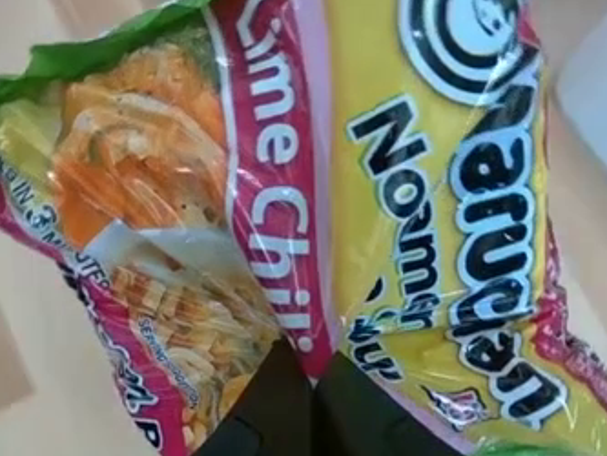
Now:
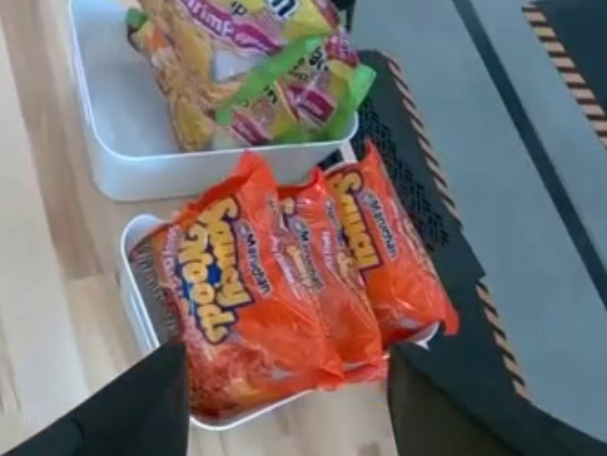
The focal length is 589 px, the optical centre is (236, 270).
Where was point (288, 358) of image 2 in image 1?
out of view
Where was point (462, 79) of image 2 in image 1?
out of view
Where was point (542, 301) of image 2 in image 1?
out of view
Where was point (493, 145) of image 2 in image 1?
out of view
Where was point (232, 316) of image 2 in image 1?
out of view
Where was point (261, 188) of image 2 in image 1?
out of view
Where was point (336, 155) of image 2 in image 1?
out of view
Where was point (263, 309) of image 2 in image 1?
out of view
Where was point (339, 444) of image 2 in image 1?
out of view
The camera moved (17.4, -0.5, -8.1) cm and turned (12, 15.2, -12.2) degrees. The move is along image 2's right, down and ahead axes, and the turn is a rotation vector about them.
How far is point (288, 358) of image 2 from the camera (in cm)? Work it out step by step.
Match in image 1: out of view, so can't triangulate
Depth by eye ≈ 33.0 cm
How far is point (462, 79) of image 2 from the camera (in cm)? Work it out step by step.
Match in image 1: out of view, so can't triangulate
Depth by eye ≈ 185.1 cm
